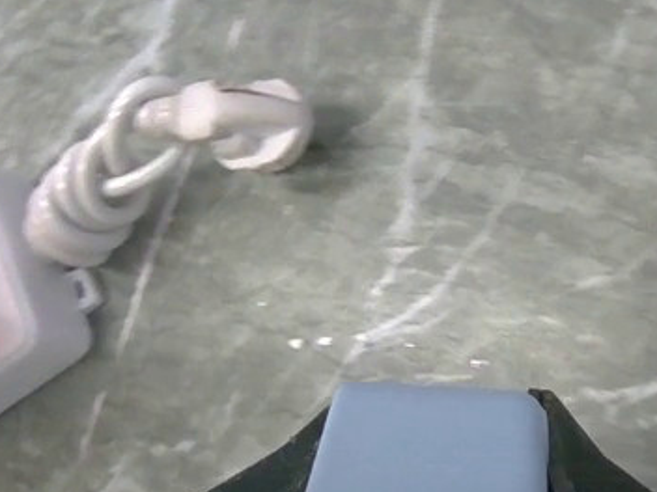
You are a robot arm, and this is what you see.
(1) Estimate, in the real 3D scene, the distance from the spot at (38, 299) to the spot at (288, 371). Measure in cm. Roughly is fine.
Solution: I get 9 centimeters.
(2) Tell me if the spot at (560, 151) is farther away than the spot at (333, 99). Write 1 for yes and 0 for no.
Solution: 0
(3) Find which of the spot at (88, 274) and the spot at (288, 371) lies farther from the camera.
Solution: The spot at (88, 274) lies farther out.
